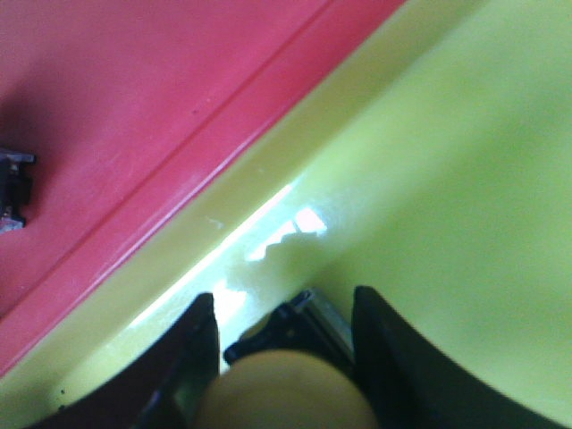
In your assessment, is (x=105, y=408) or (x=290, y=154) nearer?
(x=105, y=408)

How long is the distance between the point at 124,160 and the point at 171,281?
0.162ft

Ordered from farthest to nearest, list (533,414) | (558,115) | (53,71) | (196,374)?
1. (53,71)
2. (558,115)
3. (196,374)
4. (533,414)

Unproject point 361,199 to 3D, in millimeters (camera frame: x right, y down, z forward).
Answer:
(28, -2, 156)

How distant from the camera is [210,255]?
16.6cm

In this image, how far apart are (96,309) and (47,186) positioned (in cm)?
5.6

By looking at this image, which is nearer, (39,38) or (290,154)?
(290,154)

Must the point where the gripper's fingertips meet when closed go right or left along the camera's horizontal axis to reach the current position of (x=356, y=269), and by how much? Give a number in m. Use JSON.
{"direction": "right", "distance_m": 0.023}

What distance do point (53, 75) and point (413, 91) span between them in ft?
0.450

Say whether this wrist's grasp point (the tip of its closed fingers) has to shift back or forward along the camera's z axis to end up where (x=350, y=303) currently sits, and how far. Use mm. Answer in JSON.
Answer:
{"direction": "forward", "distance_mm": 43}

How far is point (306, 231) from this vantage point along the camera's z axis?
0.525ft

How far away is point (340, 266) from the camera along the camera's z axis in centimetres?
15.9

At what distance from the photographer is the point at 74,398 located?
0.582 ft

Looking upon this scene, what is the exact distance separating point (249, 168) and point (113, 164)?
0.192ft

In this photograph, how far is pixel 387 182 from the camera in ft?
0.506

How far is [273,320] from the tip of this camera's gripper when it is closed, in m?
0.031

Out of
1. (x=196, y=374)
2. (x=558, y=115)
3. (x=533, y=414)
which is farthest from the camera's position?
(x=558, y=115)

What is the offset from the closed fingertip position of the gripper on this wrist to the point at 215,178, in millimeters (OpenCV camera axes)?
(-24, -40, 22)

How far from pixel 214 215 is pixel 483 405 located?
0.364 ft

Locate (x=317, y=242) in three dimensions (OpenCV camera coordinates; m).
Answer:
(0.013, 0.014, 0.160)

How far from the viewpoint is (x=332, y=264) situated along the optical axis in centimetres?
15.9

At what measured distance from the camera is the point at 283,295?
16.3 centimetres

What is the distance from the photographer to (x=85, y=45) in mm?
171

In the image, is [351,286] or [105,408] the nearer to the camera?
[105,408]

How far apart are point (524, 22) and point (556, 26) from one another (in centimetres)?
1.0

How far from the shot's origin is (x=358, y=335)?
10.7 centimetres

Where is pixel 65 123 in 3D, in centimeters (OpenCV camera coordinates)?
(-8.5, -3.1, 17.3)
